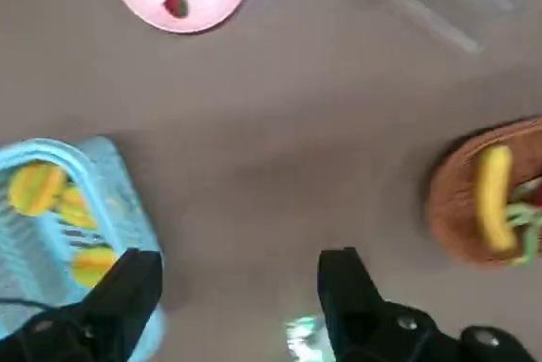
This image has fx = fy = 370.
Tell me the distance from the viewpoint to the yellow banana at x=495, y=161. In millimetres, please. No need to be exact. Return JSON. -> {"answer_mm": 569}
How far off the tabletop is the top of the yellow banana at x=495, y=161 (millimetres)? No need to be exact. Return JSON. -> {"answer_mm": 67}
